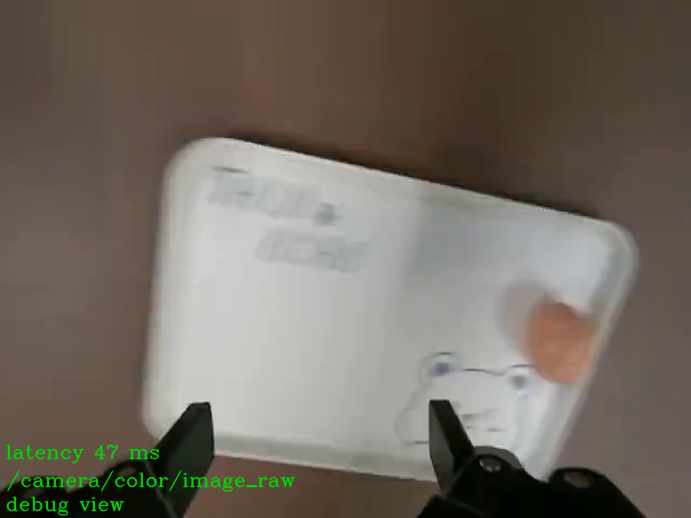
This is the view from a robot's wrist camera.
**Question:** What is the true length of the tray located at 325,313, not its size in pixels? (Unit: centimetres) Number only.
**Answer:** 33.0

